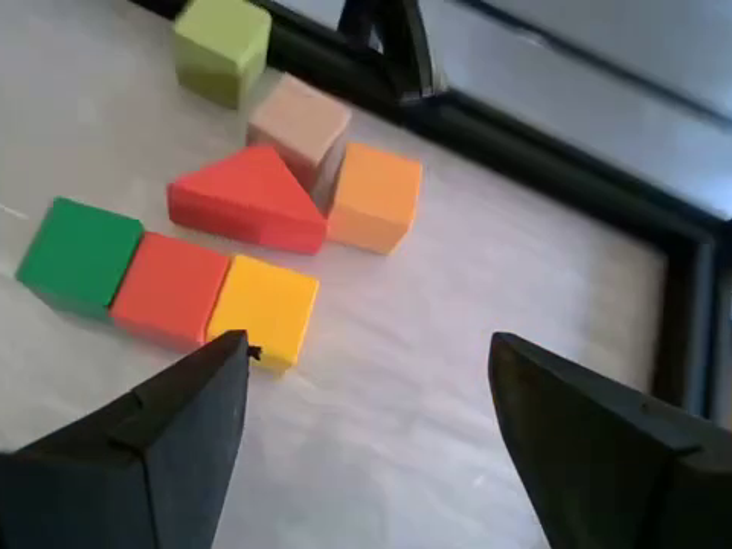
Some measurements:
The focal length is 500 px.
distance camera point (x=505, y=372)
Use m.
around 0.102 m
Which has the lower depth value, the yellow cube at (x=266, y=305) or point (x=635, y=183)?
the yellow cube at (x=266, y=305)
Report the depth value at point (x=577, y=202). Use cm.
around 24.3 cm
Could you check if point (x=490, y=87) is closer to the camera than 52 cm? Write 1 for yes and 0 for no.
1
